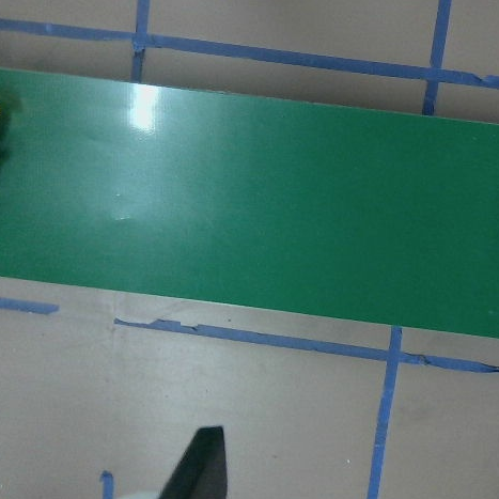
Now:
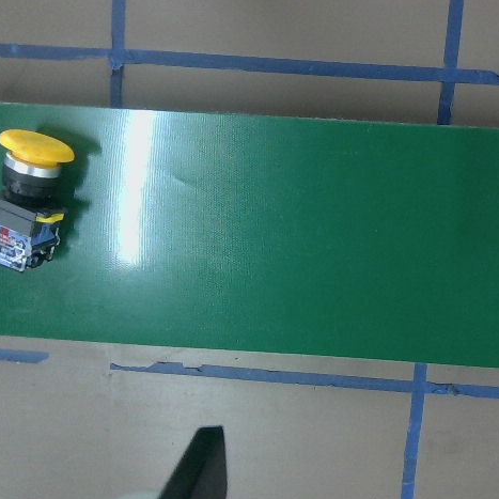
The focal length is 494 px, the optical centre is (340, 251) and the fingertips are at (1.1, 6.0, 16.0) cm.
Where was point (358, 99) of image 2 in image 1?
[353, 91]
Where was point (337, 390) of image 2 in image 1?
[319, 355]
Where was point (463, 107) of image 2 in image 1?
[445, 103]
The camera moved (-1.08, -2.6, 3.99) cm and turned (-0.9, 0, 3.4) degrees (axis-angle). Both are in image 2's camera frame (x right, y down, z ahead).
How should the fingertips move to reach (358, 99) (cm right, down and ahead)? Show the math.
Same point in image 1: (353, 91)
Lens distortion: small
With the camera's turn undone = (353, 91) rotated by (0.9, 0, -3.4) degrees = (343, 82)
Disparity in y = 82 - 99 = -17 px
Pixels from centre = 82 - 251 = -169 px
Depth = (focal length * move down - pixels from centre * move ahead) / disparity = (494 * (-2.6) - (-169) * 3.99) / (-17) = (-1284.4 - (-674.31)) / (-17) = -610.09 / (-17) = 35.9 cm
Right of the camera = (x - centre x) * depth / focal length = (358 - 340) * 35.9 / 494 = 1.3 cm
Down from the camera = (y - centre y) * depth / focal length = (99 - 251) * 35.9 / 494 = -11.0 cm
From the fingertips = (right, down, depth) - fingertips = (1.3, -11.0, 35.9) - (1.1, 6.0, 16.0) = (0.2, -17.0, 19.9) cm
Between the fingers? no
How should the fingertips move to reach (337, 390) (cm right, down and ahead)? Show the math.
Same point in image 1: (319, 355)
Lens distortion: small
With the camera's turn undone = (319, 355) rotated by (0.9, 0, -3.4) degrees = (325, 348)
Disparity in y = 348 - 390 = -42 px
Pixels from centre = 348 - 251 = 97 px
Depth = (focal length * move down - pixels from centre * move ahead) / disparity = (494 * (-2.6) - 97 * 3.99) / (-42) = (-1284.4 - 387.03) / (-42) = -1671.43 / (-42) = 39.8 cm
Right of the camera = (x - centre x) * depth / focal length = (337 - 340) * 39.8 / 494 = -0.2 cm
Down from the camera = (y - centre y) * depth / focal length = (390 - 251) * 39.8 / 494 = 11.2 cm
From the fingertips = (right, down, depth) - fingertips = (-0.2, 11.2, 39.8) - (1.1, 6.0, 16.0) = (-1.3, 5.2, 23.8) cm
Between the fingers? no
